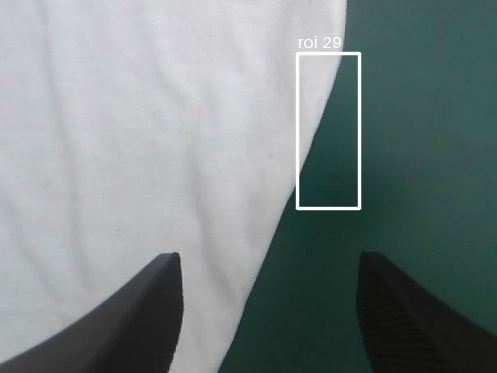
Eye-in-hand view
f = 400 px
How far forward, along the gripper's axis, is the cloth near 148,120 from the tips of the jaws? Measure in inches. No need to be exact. About 3 in along the axis.
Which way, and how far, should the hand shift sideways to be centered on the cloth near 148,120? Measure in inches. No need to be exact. About 2 in to the left.
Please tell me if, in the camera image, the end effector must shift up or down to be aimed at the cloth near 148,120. Direction: up.
